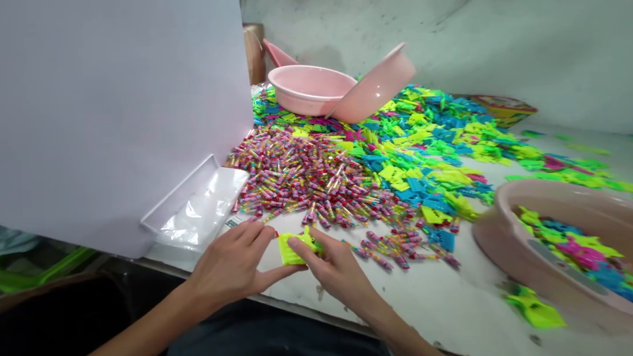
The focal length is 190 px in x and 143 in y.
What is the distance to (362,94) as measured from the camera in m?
0.599

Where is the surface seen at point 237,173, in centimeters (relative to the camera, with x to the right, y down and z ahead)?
(-20.2, -1.6, 44.4)

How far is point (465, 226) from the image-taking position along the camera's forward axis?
0.519m

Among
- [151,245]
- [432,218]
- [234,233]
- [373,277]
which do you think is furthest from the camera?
[432,218]

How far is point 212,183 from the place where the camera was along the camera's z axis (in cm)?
40.9

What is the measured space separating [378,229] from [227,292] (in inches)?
13.68

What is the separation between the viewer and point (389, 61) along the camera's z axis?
1.845 ft

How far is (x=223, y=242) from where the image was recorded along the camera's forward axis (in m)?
0.218

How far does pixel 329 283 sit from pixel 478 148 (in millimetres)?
860

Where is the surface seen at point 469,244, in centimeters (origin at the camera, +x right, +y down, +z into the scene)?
(31.8, 18.9, 48.3)

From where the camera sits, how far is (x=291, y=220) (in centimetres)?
42.7

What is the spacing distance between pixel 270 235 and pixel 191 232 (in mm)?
189

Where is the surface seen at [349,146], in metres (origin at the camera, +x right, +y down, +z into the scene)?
(0.087, -0.120, 0.558)

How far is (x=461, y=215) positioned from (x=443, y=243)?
0.414ft

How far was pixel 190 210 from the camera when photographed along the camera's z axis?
34.2 centimetres

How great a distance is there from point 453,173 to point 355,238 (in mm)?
460

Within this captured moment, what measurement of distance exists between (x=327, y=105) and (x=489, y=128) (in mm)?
655

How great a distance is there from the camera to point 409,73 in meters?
0.597

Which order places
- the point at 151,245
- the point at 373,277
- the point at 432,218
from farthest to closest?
the point at 432,218
the point at 373,277
the point at 151,245

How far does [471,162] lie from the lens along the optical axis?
2.515 ft

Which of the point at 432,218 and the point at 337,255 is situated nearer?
the point at 337,255

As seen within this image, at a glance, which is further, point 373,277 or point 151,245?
point 373,277

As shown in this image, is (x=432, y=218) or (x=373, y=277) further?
(x=432, y=218)
